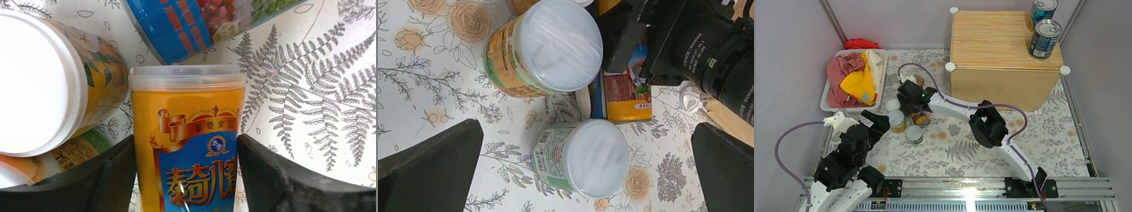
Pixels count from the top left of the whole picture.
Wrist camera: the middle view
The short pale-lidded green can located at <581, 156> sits 296 mm from the camera.
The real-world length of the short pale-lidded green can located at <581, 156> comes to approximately 92 mm.
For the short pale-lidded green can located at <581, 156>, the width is 60 mm.
